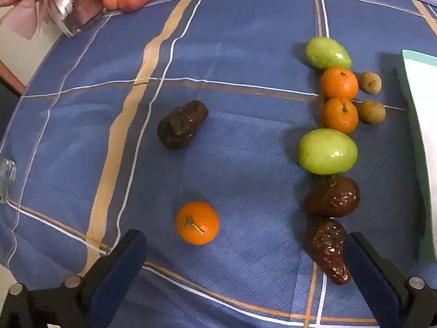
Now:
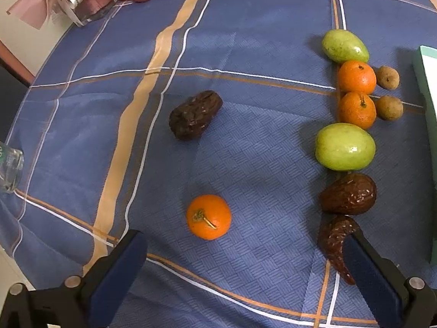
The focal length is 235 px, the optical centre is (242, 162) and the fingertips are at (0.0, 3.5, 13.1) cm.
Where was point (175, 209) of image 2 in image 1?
[165, 216]
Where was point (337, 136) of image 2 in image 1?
[320, 142]
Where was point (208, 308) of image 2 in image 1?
[200, 311]
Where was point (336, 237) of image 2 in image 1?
[320, 239]
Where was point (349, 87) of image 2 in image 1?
[331, 94]
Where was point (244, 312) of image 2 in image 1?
[235, 315]
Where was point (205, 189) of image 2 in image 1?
[193, 196]
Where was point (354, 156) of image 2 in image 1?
[336, 160]
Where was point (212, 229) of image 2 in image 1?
[201, 235]
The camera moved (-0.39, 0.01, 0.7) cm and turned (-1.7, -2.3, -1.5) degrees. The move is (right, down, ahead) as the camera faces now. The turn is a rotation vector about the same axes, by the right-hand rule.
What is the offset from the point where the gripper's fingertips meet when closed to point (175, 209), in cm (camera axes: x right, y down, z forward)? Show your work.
Match in image 1: (165, 216)
Lens distortion: small
With the camera's turn undone = (165, 216) rotated by (1.7, 2.3, 1.5) degrees = (174, 206)
Parallax in y = 206 - 209 = -3 px, too small to triangulate
Depth by eye: about 20.3 cm
Right of the camera: about -6.0 cm
Down from the camera: about 4.3 cm
From the fingertips = (right, down, depth) - fingertips = (-6.0, 4.3, 20.3) - (0.0, 3.5, 13.1) = (-6.0, 0.8, 7.2) cm
Between the fingers? no
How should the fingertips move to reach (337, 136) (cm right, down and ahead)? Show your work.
Match in image 1: (320, 142)
Lens distortion: small
With the camera's turn undone = (320, 142) rotated by (1.7, 2.3, 1.5) degrees = (331, 137)
Parallax in x = 331 - 337 = -6 px, too small to triangulate
Depth by eye: about 16.7 cm
Right of the camera: about 7.2 cm
Down from the camera: about -1.9 cm
From the fingertips = (right, down, depth) - fingertips = (7.2, -1.9, 16.7) - (0.0, 3.5, 13.1) = (7.2, -5.4, 3.6) cm
Between the fingers? no
